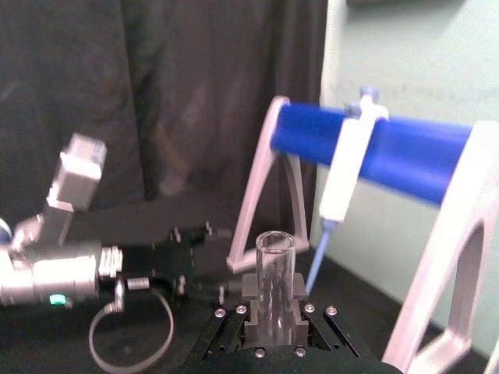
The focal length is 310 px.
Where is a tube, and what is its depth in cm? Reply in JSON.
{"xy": [274, 245], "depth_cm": 14.2}
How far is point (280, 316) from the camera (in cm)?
14.0
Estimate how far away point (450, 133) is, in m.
0.265
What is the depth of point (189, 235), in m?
0.370
